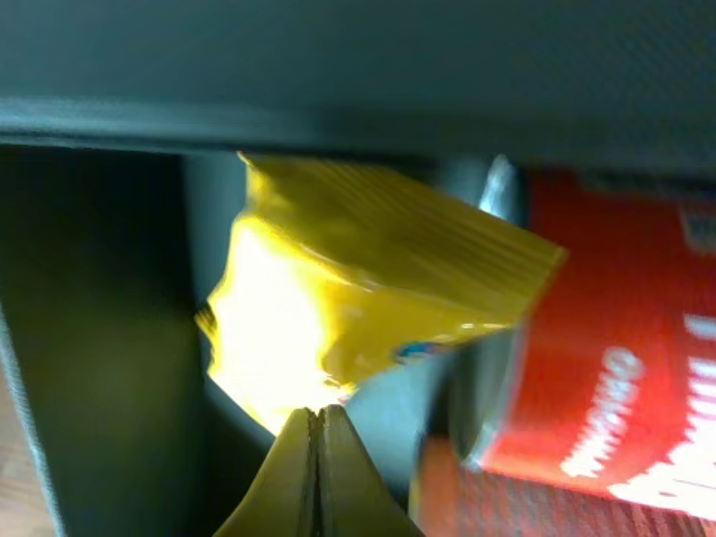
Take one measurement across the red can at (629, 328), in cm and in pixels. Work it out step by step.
Real size ≈ 5.5 cm
Edge pixels: (619, 497), (639, 181)
Size in pixels = √((639 - 619)² + (497 - 181)²) = 317 px
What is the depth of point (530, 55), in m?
0.055
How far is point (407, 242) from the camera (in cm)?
7.8
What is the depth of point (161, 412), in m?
0.154
